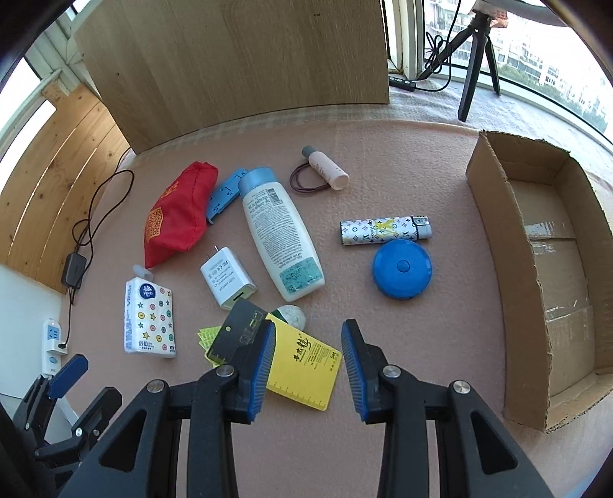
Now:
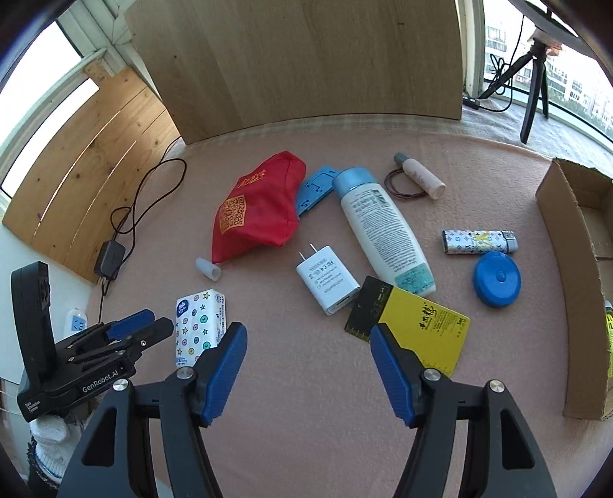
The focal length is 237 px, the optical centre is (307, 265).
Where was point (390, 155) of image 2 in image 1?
[301, 149]
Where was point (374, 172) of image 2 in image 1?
[279, 169]
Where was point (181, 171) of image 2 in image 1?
[129, 182]
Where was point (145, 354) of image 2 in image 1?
[104, 353]
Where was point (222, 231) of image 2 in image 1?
[147, 241]
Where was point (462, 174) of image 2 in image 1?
[376, 160]
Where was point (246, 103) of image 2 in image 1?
[181, 112]
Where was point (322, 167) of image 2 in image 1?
[237, 170]
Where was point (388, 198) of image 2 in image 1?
[284, 195]
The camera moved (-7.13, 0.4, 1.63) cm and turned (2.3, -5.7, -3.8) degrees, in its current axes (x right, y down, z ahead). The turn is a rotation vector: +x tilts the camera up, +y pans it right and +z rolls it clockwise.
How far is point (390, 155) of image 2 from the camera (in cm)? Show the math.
Match in image 1: (301, 149)
Lens distortion: too large to triangulate
Depth ≈ 25.2 cm
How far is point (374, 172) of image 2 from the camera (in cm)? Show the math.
Match in image 1: (279, 169)
Lens distortion: too large to triangulate
Depth ≈ 24.7 cm
